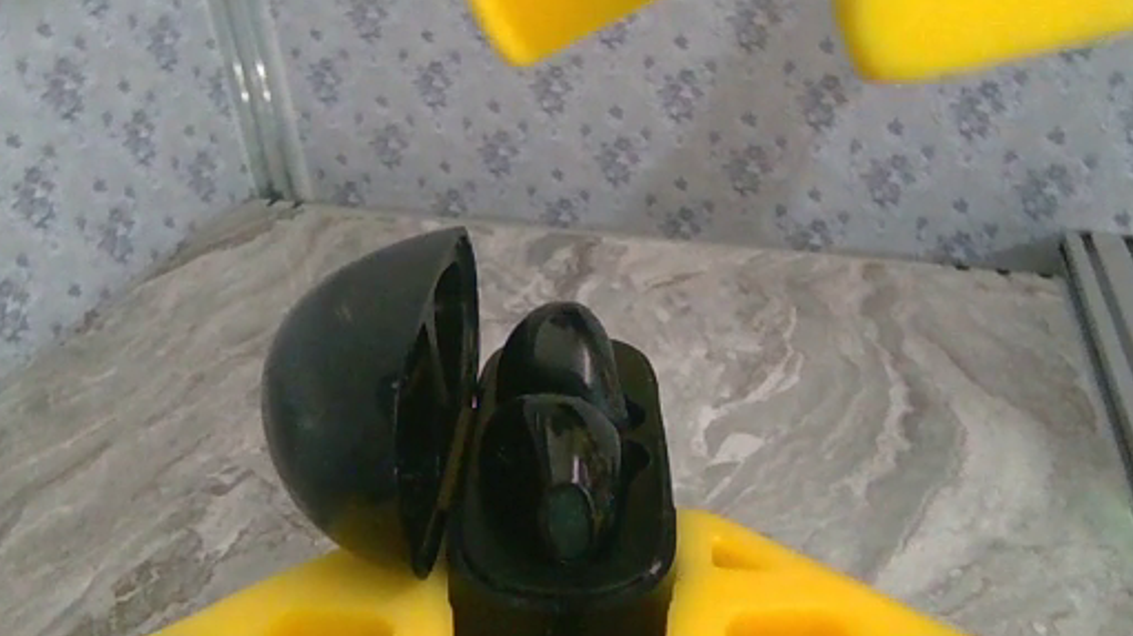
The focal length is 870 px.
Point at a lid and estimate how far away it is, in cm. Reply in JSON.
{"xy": [373, 355], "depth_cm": 7.2}
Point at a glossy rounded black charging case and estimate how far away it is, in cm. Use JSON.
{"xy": [526, 464], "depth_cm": 7.5}
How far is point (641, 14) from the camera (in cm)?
71.7
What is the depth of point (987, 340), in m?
0.577
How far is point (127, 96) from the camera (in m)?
0.728
